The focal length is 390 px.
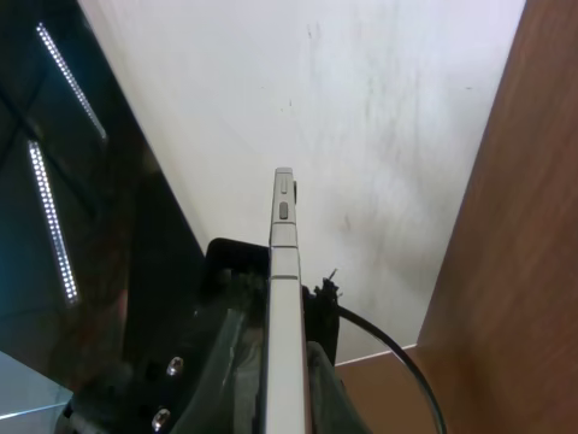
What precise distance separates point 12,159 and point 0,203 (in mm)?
74

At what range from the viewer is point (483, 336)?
58.5 centimetres

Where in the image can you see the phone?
(285, 277)

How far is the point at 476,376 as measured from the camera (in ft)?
2.10

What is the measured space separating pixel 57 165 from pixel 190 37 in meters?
0.21

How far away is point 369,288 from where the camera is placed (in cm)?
71.0

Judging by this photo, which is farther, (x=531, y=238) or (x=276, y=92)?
(x=531, y=238)

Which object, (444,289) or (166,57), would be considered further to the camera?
(444,289)

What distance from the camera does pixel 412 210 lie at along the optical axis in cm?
56.1

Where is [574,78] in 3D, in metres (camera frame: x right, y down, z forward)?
(0.240, -0.116, 0.322)

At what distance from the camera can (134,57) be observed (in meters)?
0.34

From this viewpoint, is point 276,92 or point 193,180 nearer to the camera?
point 276,92

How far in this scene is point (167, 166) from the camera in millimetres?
442

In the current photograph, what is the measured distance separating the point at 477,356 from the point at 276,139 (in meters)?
0.48

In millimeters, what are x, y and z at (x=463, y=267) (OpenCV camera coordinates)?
(271, 78, 604)

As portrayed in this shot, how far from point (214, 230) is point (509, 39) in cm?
40.2

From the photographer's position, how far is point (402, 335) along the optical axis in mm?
891

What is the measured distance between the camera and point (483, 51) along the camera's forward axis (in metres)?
0.39
